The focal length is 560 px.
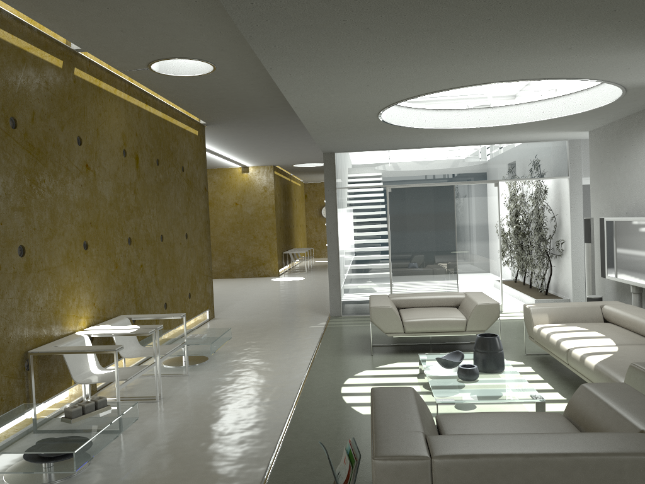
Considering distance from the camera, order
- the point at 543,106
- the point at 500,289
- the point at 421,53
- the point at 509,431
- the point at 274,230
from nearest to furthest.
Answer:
the point at 509,431 → the point at 421,53 → the point at 543,106 → the point at 500,289 → the point at 274,230

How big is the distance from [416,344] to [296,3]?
16.2 feet

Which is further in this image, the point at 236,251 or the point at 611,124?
the point at 236,251

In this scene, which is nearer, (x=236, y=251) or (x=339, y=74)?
(x=339, y=74)

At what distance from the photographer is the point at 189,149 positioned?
341 inches

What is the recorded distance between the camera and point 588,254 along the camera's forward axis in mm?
7552

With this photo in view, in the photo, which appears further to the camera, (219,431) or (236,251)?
(236,251)

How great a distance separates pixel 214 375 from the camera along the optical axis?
5.93 m

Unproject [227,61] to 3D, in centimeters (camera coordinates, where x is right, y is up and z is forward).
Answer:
(-100, 190, 587)

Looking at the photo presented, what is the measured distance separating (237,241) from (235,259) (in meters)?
0.57

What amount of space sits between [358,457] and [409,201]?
6355 millimetres

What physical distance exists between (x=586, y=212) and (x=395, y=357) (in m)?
4.72

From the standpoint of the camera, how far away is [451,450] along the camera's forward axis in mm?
2381

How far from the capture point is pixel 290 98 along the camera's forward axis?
5055 mm

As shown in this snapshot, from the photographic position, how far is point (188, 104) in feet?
25.7

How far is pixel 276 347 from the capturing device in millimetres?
7124

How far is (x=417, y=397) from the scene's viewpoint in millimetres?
3209

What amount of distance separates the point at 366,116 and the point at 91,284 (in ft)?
10.9

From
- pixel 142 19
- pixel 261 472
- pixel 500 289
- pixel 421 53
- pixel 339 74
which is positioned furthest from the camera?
pixel 500 289

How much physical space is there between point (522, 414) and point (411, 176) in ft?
20.5

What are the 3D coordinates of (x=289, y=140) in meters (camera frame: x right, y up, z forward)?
(-0.69, 2.12, 11.64)

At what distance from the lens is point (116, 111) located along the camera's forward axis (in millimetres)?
6177

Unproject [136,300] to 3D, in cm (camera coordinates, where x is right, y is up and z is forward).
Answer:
(-216, -68, 649)
